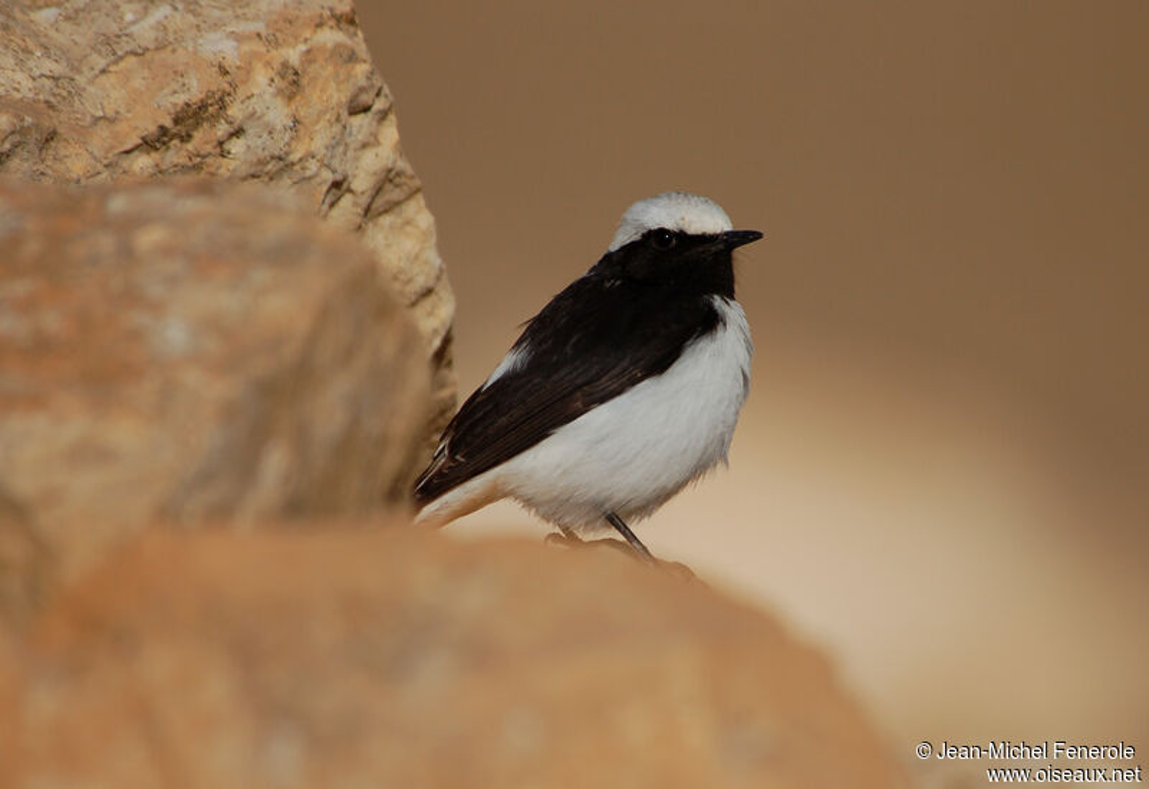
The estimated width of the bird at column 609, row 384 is 6.7 cm.
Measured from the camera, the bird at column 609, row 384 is 56.7 cm away.
